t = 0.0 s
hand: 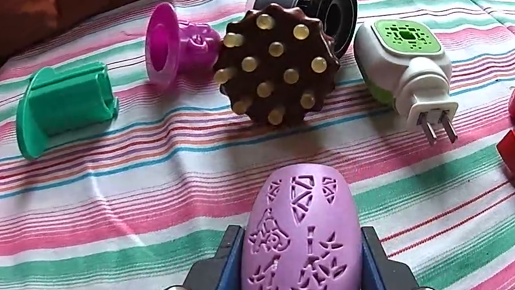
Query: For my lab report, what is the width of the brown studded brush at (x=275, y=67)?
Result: 60 mm
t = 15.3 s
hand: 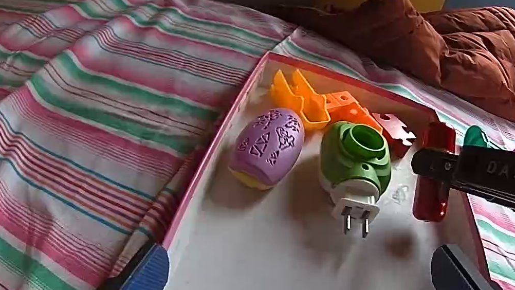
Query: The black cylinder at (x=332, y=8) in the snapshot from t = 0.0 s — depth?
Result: 191 mm
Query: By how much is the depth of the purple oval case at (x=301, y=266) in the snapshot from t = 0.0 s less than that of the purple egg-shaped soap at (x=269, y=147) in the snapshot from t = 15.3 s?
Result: 115 mm
